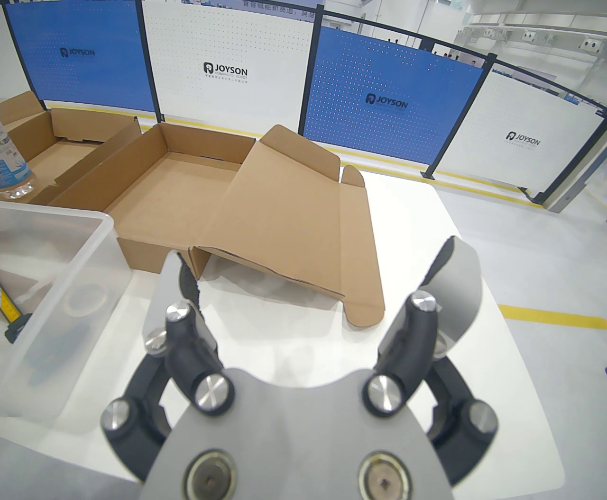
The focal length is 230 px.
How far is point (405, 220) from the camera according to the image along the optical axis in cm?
47.5

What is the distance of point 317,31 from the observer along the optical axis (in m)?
1.767

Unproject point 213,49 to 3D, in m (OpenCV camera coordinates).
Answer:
(-0.783, -1.685, 1.902)

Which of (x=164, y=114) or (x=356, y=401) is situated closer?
(x=356, y=401)

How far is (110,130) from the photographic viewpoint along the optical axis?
47.4 centimetres

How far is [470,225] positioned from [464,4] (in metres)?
2.405

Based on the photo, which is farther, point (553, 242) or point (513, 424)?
point (553, 242)

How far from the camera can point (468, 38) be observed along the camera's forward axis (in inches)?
92.44

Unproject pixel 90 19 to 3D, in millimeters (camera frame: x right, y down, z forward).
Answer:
(-1903, -1979, 1735)

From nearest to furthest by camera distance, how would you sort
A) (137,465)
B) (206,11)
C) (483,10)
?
(137,465) → (206,11) → (483,10)

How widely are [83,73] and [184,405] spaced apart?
3.368 m

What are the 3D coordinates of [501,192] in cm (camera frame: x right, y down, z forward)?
(226.7, -54.7, 248.5)

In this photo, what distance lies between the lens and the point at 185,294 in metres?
0.092

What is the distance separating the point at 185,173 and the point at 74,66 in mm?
3035

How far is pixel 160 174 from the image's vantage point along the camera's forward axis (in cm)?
45.1

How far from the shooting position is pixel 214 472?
4.5 cm

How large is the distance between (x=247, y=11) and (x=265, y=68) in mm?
426

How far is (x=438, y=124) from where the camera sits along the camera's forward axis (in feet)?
7.122

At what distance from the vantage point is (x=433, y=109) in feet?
6.824

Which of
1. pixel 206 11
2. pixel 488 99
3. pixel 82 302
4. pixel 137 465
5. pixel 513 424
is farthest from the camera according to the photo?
pixel 488 99

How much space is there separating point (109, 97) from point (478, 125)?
12.376 ft

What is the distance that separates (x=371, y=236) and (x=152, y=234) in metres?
0.369
